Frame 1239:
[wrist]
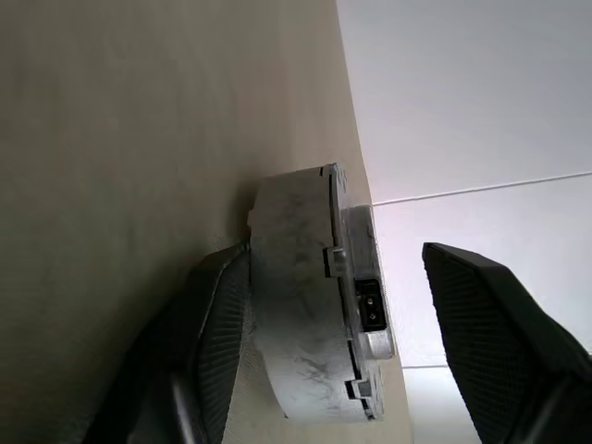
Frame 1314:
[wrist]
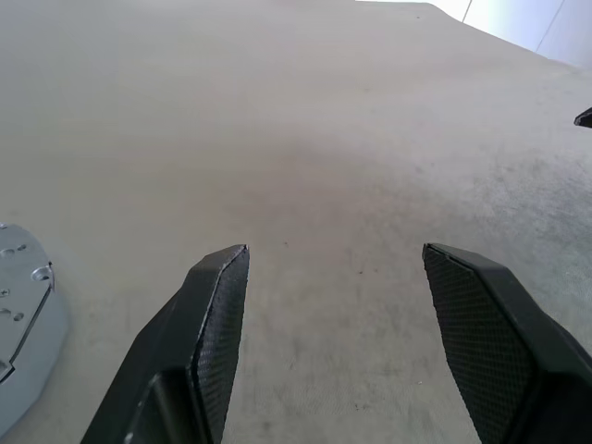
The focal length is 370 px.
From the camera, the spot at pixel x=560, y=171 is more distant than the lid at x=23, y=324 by 16.1 cm.
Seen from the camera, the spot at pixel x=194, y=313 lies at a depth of 6.7 cm.
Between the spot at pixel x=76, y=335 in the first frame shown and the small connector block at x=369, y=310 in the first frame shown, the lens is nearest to the spot at pixel x=76, y=335 in the first frame shown.
